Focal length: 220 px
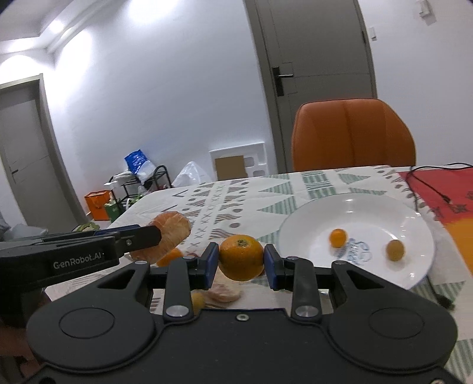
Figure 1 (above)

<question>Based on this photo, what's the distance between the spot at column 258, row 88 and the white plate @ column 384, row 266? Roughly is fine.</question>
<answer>1.6m.</answer>
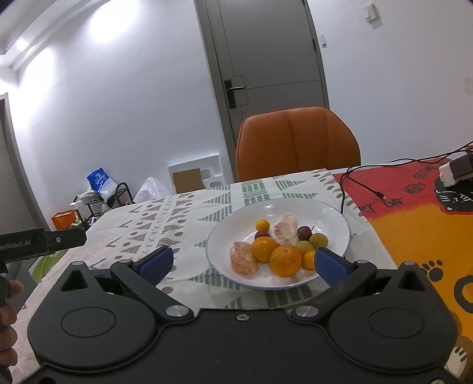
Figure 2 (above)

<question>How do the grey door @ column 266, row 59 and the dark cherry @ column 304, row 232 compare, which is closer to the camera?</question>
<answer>The dark cherry.</answer>
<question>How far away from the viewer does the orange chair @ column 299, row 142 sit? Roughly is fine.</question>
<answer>0.8m.</answer>
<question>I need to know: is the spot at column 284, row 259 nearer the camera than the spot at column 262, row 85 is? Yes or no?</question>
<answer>Yes.</answer>
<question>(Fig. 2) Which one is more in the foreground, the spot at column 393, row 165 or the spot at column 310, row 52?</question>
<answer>The spot at column 393, row 165.</answer>
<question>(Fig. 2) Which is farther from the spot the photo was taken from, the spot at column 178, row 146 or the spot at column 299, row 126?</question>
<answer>The spot at column 178, row 146.</answer>
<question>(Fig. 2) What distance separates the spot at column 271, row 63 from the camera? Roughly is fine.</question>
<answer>1.5m.</answer>
